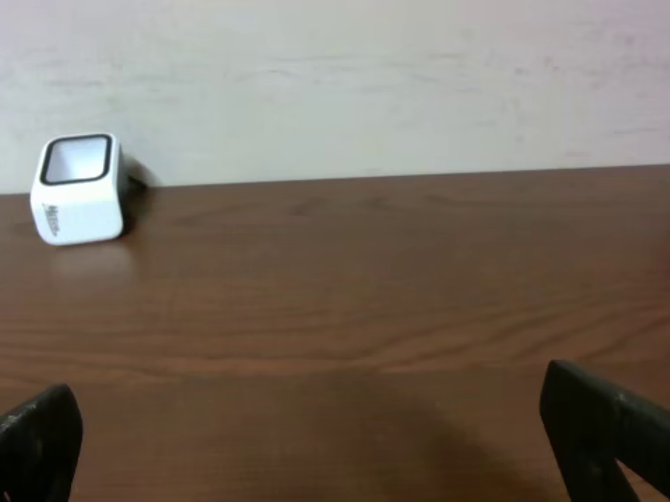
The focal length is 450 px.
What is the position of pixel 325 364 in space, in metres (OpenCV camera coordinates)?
(-0.007, 0.083, 0.333)

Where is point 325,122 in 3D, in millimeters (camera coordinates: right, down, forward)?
(-13, -162, 570)

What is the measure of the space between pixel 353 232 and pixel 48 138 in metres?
0.41

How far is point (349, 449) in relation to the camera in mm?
275

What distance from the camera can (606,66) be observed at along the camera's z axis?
56.5 centimetres

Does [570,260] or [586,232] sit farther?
[586,232]

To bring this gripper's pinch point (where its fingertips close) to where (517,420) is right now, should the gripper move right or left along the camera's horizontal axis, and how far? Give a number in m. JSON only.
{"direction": "right", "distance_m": 0.124}

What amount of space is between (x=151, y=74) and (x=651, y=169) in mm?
682

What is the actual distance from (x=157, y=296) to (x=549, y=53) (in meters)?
0.52

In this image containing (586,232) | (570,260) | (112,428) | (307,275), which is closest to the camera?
(112,428)

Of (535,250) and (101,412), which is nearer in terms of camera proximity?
(101,412)

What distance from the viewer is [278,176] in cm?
60.4

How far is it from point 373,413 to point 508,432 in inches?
3.29

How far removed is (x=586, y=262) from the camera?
0.46 metres

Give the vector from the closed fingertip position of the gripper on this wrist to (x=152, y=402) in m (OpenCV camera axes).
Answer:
(-0.116, 0.069, 0.204)

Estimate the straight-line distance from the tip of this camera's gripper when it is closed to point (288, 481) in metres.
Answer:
0.19

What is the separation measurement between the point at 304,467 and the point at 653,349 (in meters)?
0.28

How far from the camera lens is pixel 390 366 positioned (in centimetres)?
33.4

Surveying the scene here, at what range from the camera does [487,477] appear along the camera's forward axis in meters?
0.26

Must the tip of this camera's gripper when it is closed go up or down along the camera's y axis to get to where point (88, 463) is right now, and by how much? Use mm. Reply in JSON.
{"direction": "down", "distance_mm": 93}

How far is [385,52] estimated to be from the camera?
0.53 m

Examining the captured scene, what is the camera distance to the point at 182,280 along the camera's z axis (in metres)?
0.42

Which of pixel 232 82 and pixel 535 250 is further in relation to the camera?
pixel 232 82

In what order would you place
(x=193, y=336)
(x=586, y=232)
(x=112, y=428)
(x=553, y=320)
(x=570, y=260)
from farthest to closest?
1. (x=586, y=232)
2. (x=570, y=260)
3. (x=553, y=320)
4. (x=193, y=336)
5. (x=112, y=428)

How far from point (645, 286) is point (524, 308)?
12.5 cm

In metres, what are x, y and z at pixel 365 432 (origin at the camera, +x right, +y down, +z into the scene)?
(0.018, 0.114, 0.286)

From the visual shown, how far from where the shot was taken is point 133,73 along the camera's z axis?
20.37 inches
